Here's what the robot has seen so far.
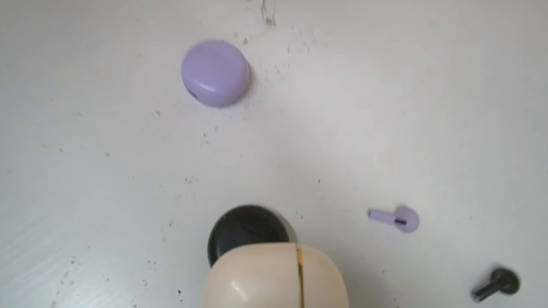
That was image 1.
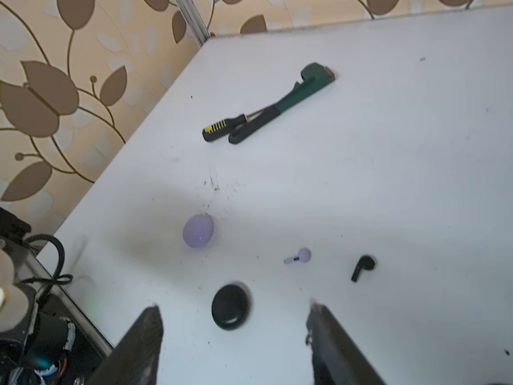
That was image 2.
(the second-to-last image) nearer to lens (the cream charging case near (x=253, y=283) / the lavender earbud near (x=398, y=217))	the cream charging case
